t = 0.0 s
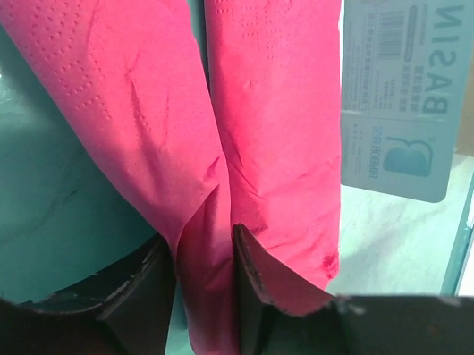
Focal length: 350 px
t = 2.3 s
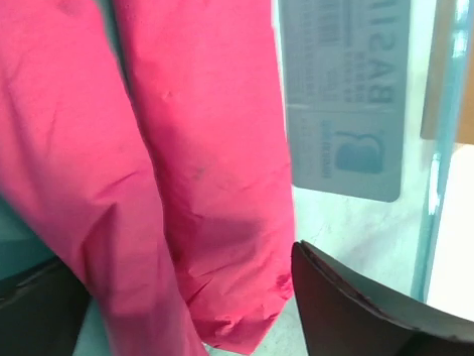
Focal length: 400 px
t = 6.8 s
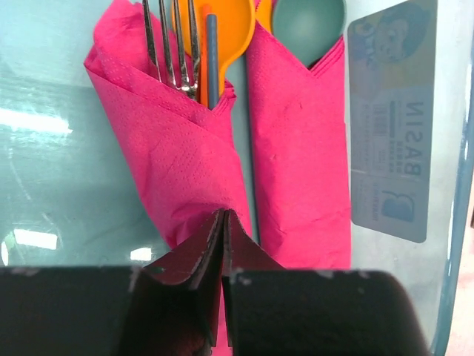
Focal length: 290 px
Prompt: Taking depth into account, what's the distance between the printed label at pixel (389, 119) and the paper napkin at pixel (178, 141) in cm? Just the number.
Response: 11.4

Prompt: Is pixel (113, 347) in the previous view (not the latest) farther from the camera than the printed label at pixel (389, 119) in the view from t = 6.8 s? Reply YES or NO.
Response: NO

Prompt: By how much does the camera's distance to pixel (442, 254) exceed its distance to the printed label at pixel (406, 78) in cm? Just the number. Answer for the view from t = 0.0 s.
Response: 32.1

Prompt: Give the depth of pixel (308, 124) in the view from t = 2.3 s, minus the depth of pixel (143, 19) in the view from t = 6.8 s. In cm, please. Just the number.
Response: 2.7

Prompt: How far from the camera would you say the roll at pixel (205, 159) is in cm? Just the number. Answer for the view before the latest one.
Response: 14.4

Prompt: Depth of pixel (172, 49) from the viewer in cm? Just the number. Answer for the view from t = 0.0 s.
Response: 10.2

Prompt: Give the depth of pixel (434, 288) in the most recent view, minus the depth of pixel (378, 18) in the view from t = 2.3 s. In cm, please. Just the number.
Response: 2.4

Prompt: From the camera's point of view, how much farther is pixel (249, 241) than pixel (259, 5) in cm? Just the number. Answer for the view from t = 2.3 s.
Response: 2.3

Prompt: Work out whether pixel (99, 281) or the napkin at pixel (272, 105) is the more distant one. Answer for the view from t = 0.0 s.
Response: napkin at pixel (272, 105)

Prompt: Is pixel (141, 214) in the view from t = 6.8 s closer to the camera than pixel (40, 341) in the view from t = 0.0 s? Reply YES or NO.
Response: NO

